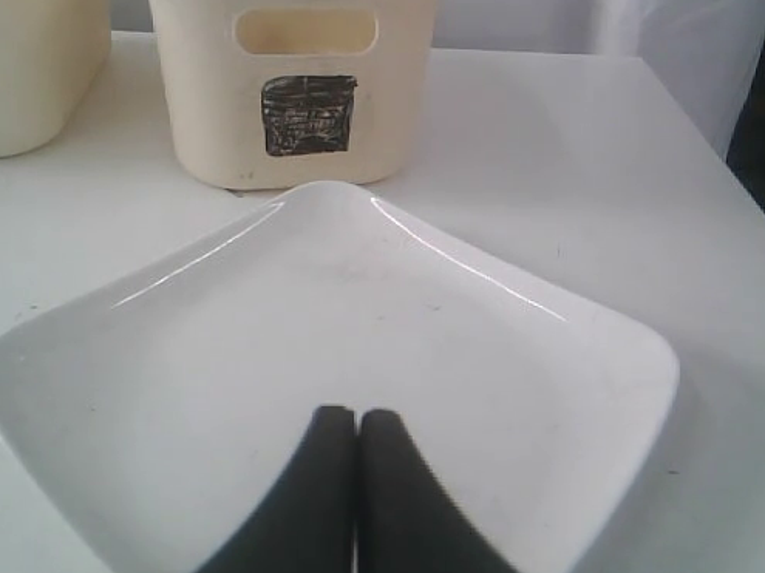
Measured at the fingertips, my distance to the white plate @ column 153, row 402 is 248 mm.
